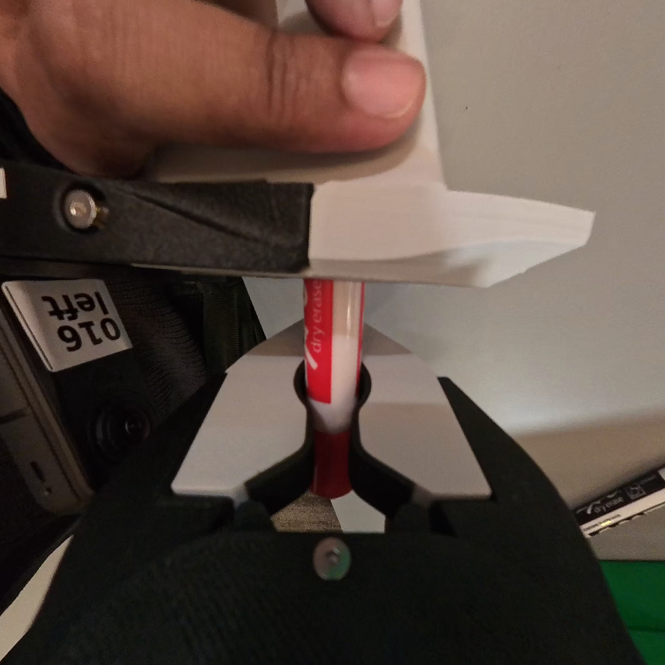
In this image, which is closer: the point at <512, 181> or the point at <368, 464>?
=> The point at <368, 464>.
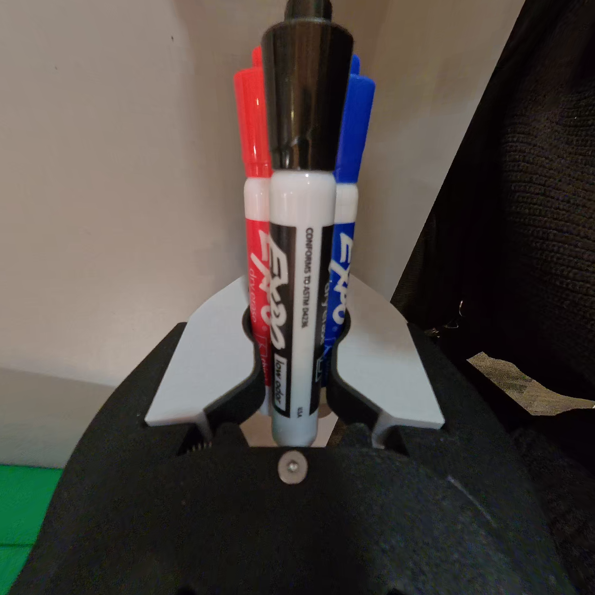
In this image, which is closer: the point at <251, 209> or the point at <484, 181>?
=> The point at <251, 209>.
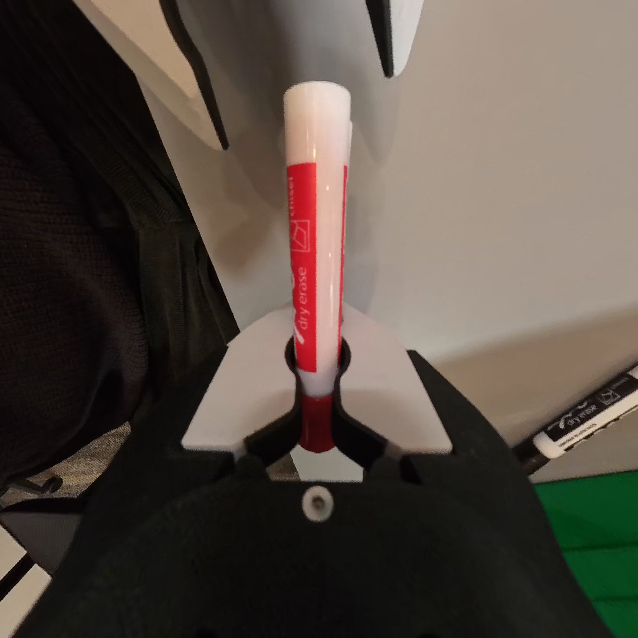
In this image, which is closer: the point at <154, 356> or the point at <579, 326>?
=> The point at <579, 326>.
